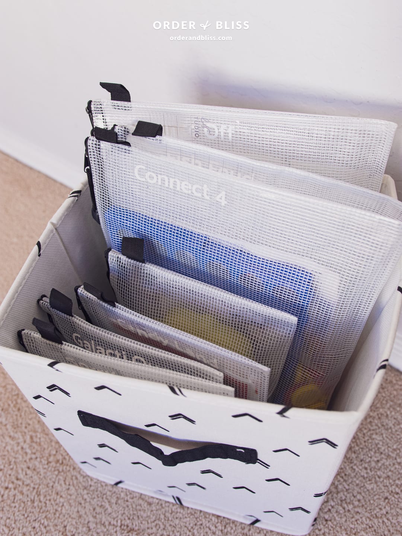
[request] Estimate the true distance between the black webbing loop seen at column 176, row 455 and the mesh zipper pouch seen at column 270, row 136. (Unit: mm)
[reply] 330 mm
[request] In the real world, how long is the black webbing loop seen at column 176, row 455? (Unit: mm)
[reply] 175 mm
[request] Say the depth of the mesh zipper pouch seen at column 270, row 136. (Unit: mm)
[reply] 660 mm
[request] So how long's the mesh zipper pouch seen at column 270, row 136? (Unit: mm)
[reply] 306 mm
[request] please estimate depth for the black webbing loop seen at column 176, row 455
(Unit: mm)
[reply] 642 mm
